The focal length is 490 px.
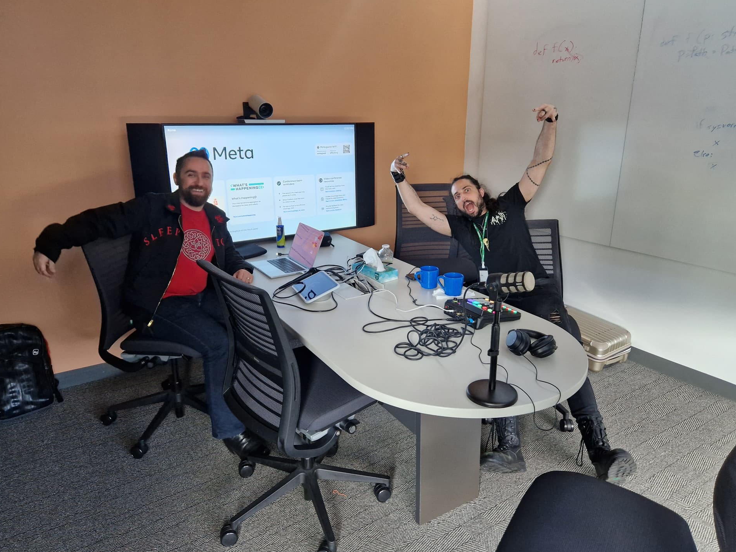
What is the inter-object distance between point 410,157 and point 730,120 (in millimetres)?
2010

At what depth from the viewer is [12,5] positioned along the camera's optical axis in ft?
7.71

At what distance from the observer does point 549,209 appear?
3438mm

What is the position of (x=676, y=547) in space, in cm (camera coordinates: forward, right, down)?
(114, 72, 63)

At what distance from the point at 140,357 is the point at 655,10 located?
349 centimetres

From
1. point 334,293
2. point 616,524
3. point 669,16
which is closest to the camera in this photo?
point 616,524

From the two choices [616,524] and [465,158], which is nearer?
[616,524]

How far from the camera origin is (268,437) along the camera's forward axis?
1640 millimetres

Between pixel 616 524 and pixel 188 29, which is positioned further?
pixel 188 29

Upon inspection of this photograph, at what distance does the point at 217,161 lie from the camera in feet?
9.23

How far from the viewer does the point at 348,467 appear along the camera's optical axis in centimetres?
220

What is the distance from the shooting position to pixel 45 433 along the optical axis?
2.45 meters

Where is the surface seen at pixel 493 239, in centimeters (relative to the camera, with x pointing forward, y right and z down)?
(257, 67, -19)

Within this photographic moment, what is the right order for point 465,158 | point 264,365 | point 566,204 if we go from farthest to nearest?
1. point 465,158
2. point 566,204
3. point 264,365

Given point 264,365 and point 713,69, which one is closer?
point 264,365

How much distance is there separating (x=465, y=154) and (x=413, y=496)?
2.85m

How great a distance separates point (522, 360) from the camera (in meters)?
1.55

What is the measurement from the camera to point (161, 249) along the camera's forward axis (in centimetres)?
231

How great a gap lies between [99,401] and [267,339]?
68.7 inches

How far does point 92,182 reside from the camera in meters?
2.70

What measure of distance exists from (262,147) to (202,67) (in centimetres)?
56

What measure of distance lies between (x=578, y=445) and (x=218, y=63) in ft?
9.38

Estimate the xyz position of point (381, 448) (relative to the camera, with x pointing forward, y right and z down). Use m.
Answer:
(2.31, 0.06, 0.82)
